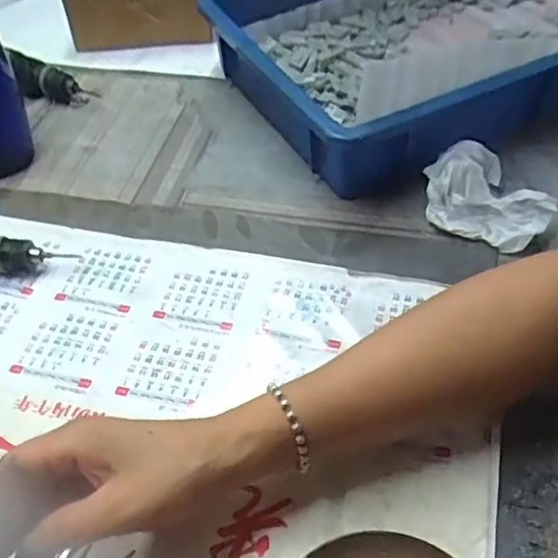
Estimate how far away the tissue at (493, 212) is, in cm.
50.1
